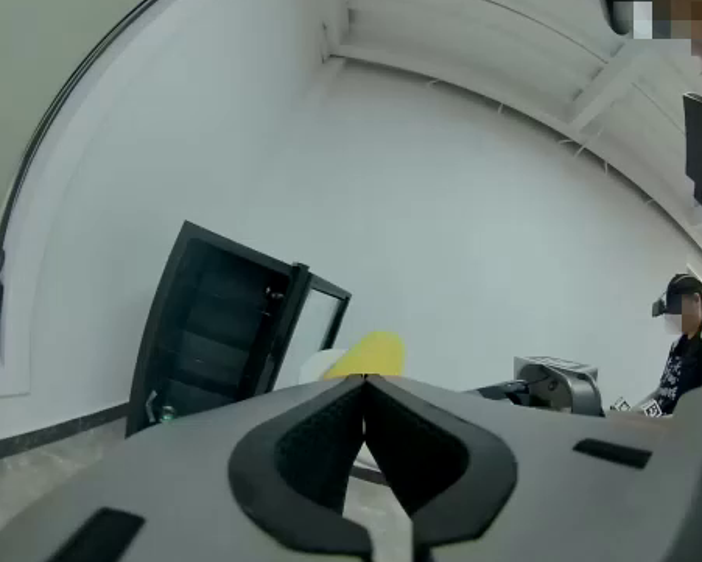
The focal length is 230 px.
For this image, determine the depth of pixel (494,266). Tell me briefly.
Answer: 126 cm from the camera.
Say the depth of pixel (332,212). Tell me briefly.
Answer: Roughly 134 cm.
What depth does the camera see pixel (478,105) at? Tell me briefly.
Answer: About 140 cm from the camera.
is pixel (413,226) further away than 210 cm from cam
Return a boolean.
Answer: False
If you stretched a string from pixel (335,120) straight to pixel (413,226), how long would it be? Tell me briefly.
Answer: Roughly 94 cm in a straight line.
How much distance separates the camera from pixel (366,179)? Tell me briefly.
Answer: The depth is 136 cm.
